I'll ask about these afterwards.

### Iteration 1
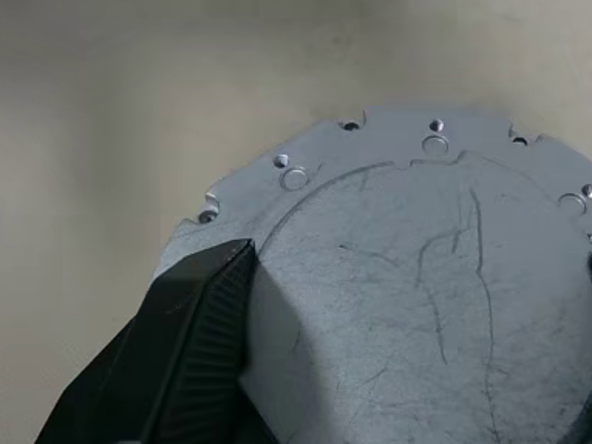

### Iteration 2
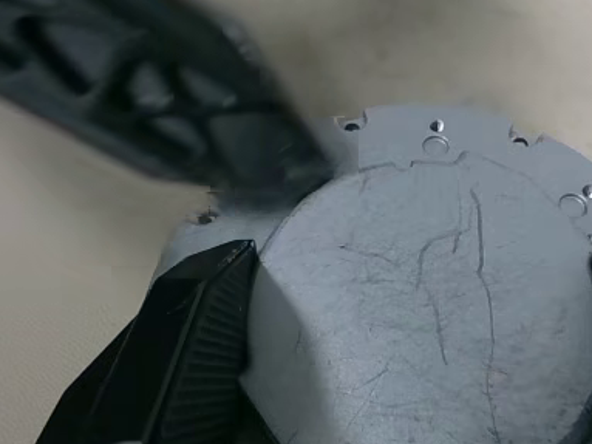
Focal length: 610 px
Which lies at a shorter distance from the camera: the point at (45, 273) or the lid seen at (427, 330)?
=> lid seen at (427, 330)
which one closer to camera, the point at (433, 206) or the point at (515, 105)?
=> point at (433, 206)
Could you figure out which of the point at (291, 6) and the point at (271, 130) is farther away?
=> point at (291, 6)
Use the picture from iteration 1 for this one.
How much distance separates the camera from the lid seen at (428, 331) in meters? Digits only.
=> 0.088
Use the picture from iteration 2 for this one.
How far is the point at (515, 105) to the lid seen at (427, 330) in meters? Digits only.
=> 0.095
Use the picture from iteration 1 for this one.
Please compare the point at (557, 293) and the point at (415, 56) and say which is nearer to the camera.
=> point at (557, 293)
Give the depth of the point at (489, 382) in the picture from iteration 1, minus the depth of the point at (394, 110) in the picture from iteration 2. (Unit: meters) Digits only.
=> -0.028
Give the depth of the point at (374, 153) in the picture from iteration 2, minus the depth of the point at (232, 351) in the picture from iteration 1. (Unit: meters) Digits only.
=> 0.020
